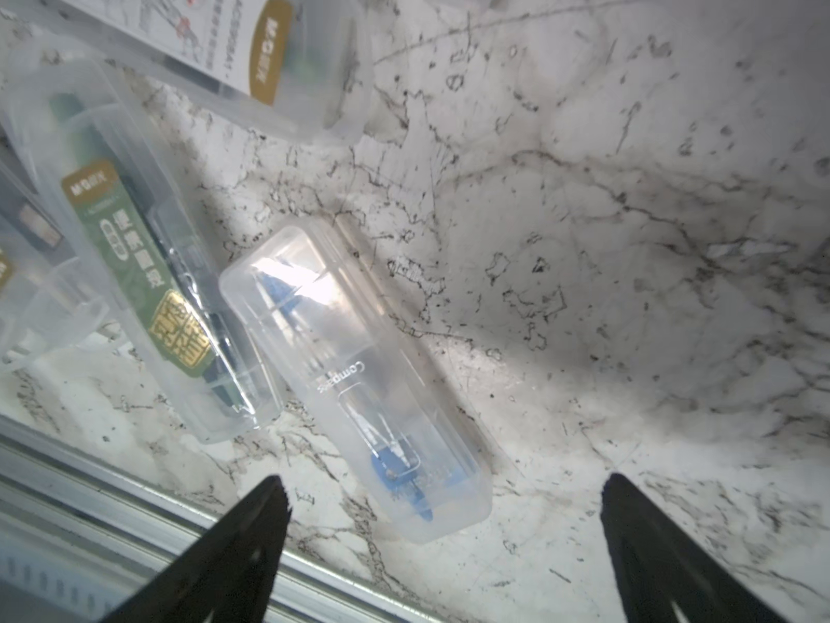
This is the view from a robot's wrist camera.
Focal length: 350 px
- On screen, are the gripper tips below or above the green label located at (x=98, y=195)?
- Below.
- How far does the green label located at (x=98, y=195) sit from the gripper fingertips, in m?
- 0.143 meters.
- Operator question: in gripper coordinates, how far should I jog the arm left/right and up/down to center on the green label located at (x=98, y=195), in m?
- Left: 0.115 meters and up: 0.066 meters.
